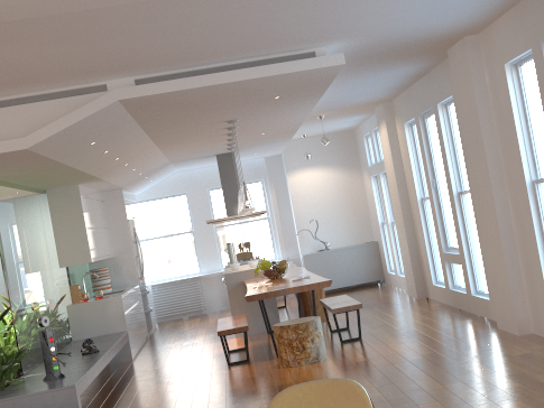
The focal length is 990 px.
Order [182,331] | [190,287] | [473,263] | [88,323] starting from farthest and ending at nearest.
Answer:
[190,287], [182,331], [88,323], [473,263]

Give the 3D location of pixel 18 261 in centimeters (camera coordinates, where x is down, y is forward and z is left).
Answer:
(58, 1029, 254)

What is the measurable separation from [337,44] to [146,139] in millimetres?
3605

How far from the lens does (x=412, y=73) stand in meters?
10.7

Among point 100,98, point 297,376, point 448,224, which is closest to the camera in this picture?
point 100,98

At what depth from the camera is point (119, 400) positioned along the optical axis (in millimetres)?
9442

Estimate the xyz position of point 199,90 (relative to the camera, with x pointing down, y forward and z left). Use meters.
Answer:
(-0.91, 8.01, 0.58)

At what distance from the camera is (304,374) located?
8.84 meters

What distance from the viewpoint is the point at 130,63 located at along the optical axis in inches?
289

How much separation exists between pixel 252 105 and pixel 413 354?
2855 mm

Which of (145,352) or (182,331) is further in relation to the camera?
(182,331)

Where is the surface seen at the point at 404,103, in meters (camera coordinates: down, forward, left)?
(-1.28, 12.56, -1.68)

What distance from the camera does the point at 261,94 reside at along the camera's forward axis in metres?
8.95

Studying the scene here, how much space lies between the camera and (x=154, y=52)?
23.2 feet

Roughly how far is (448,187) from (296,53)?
3568 millimetres

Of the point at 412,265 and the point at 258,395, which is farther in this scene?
the point at 412,265

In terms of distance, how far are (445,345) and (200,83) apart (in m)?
3.27

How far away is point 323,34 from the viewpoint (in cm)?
745

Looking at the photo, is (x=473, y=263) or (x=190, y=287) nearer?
(x=473, y=263)

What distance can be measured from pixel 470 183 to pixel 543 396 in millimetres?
4025

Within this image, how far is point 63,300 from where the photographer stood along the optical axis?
12.5m

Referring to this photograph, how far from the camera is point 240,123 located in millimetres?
11186

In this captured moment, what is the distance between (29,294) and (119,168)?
2324 millimetres
